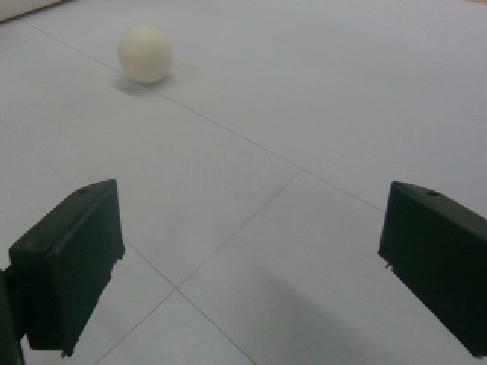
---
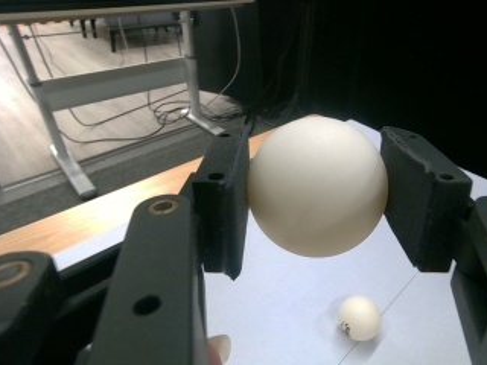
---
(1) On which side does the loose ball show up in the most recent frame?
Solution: right
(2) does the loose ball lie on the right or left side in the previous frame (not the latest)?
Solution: left
